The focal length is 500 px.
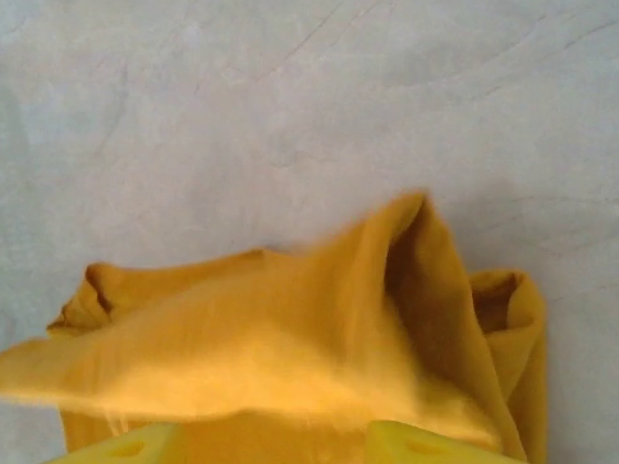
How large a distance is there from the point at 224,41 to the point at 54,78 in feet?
0.492

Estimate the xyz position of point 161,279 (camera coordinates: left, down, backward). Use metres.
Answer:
(0.082, 0.026, -0.270)

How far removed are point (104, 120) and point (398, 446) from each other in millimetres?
269

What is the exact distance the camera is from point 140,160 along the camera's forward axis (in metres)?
0.274

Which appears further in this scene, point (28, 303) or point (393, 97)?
point (28, 303)

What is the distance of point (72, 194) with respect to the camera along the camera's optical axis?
31.8 cm

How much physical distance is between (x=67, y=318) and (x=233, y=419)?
15.4cm

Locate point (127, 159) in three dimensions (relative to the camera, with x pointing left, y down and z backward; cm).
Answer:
(10.4, -4.2, -28.1)

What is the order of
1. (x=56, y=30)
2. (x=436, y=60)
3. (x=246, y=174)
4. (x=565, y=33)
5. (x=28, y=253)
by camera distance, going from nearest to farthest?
(x=565, y=33) → (x=436, y=60) → (x=246, y=174) → (x=56, y=30) → (x=28, y=253)

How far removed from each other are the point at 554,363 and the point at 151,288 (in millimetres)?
199

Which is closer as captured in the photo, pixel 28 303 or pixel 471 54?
pixel 471 54

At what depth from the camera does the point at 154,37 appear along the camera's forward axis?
0.257 m

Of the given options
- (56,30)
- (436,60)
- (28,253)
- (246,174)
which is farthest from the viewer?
(28,253)

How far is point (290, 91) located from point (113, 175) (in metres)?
0.135

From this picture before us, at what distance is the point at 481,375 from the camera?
6.16 inches

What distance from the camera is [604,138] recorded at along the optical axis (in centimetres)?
15.5

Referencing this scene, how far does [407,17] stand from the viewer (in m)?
0.183

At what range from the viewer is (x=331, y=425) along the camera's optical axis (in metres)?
0.204

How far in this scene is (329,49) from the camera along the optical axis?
0.201 m

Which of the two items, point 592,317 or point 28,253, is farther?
point 28,253

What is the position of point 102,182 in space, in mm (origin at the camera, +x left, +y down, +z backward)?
(125, -30, -296)

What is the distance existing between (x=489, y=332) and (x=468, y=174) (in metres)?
0.054

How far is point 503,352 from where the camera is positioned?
0.535 ft
